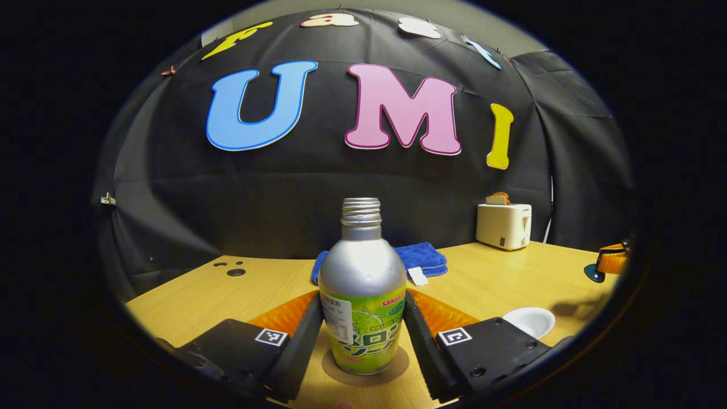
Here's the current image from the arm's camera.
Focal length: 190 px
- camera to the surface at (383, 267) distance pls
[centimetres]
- 10.0 cm.
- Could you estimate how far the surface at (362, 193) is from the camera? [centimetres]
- 47.8 cm.
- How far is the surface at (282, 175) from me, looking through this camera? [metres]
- 0.447 m.
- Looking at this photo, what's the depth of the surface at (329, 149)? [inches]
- 17.5 in.
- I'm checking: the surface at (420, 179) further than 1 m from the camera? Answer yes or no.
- No.
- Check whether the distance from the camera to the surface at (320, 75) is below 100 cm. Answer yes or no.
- Yes.
